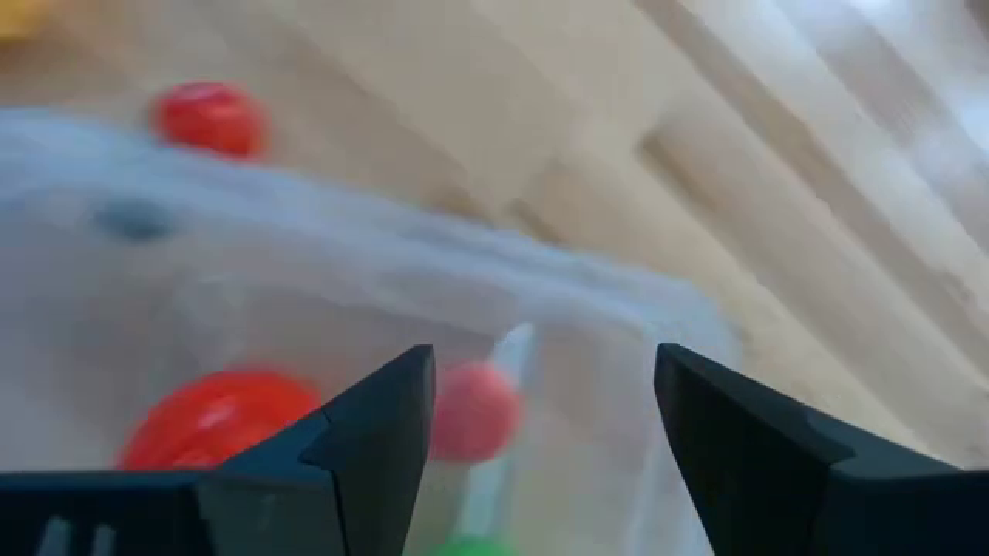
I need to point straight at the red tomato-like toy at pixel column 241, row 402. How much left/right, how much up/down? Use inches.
2.9 inches to the left and 0.6 inches down should do it.
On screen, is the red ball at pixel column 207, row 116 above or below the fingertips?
The red ball at pixel column 207, row 116 appears above the fingertips in the picture.
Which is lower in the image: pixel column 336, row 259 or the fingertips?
In the image, the fingertips appear lower than pixel column 336, row 259.
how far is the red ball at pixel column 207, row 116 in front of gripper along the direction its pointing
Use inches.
1.8 inches forward.
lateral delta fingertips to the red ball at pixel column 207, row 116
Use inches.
Estimate: 3.5 inches to the left.
